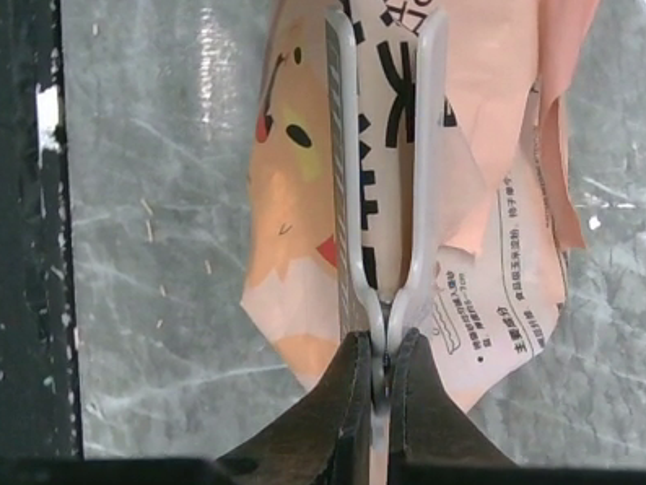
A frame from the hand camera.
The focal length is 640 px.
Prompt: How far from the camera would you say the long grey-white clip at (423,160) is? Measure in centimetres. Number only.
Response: 13.3

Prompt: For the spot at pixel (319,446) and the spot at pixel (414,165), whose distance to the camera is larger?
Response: spot at pixel (414,165)

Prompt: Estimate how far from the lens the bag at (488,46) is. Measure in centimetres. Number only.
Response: 18.6

